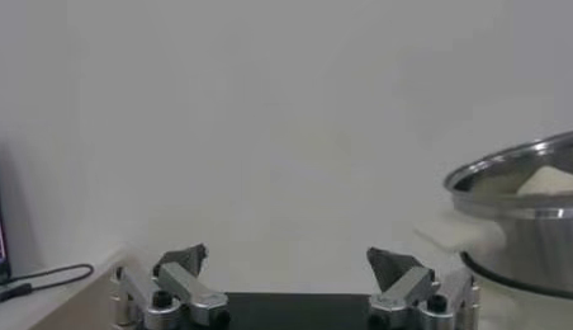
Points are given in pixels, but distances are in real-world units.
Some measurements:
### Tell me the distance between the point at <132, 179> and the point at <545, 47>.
approximately 689 mm

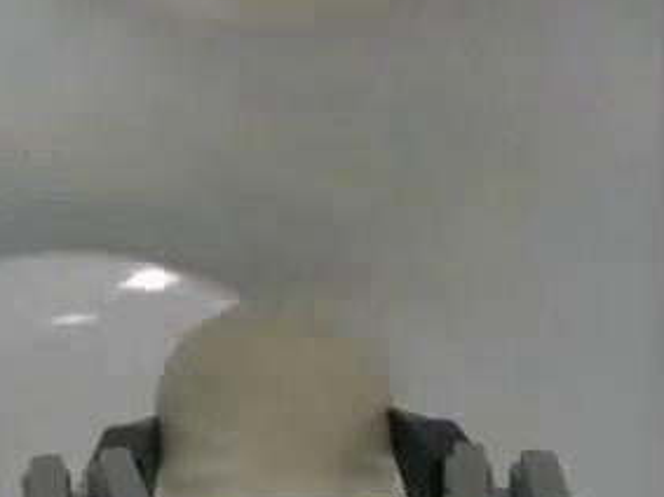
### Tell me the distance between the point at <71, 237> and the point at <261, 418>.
approximately 176 mm

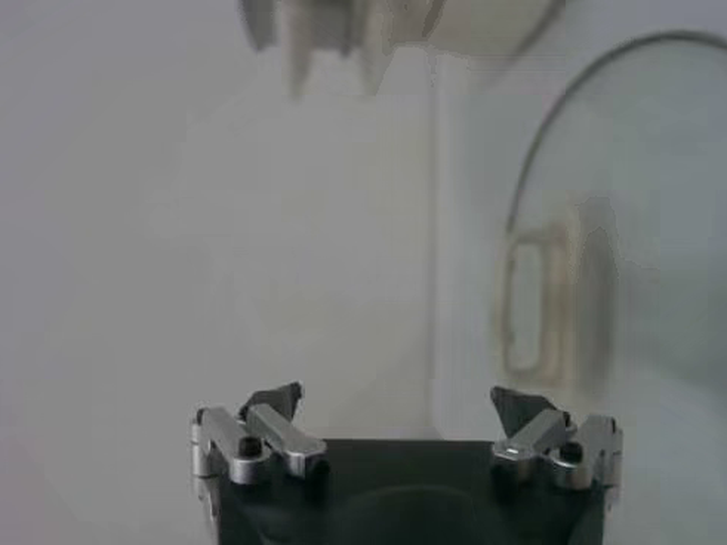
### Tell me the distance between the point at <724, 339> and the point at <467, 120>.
approximately 363 mm

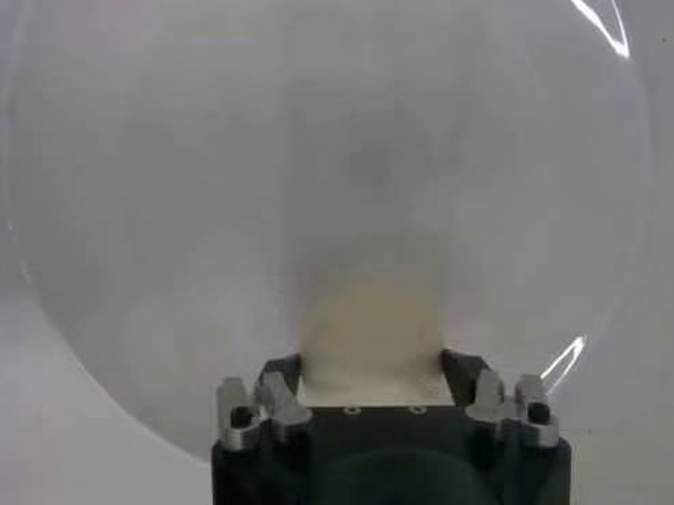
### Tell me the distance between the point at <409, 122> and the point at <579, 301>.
approximately 150 mm

